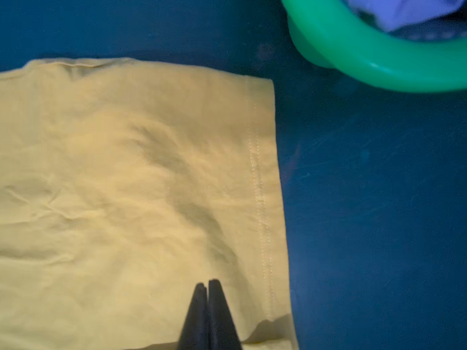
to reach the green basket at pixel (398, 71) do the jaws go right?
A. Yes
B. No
A
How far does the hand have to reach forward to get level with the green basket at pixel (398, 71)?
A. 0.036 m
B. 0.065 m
A
